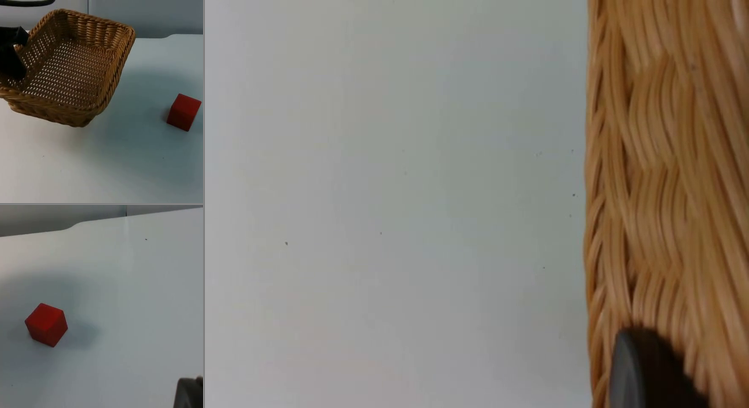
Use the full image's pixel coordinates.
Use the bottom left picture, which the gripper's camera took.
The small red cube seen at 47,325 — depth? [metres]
Approx. 0.467 m.
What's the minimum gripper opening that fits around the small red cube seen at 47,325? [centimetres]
Approx. 6.9 cm.
